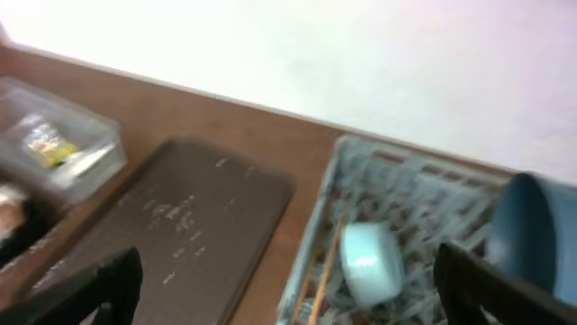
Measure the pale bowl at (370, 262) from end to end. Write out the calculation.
Real size ≈ 10.8 cm
Endpoints: (359, 222), (384, 301)
Size in the image = √((384 - 359)² + (301 - 222)²) = 83 px
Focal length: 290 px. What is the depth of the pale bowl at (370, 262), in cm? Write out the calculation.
Depth = focal length · real size / size in the image = 290 · 10.8 / 83 = 37.7 cm
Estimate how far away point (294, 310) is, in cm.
40.7
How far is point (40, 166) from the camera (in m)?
0.574
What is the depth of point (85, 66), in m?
0.822
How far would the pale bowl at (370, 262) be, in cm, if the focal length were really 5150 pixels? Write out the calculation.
Depth = focal length · real size / size in the image = 5150 · 10.8 / 83 = 670.1 cm
